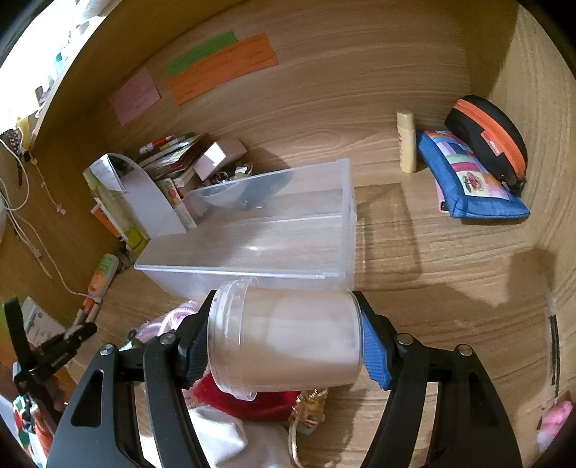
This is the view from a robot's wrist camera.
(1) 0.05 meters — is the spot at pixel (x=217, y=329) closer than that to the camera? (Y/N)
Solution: N.
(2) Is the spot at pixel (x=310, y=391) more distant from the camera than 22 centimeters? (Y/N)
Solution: N.
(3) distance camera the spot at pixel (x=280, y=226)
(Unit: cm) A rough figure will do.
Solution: 32 centimeters.
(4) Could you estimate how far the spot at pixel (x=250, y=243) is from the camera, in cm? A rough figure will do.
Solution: 31 centimeters.
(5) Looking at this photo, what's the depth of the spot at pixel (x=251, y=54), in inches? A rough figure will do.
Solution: 10 inches.
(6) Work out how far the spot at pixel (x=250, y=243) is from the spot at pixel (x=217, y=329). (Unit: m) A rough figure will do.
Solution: 0.23 meters.
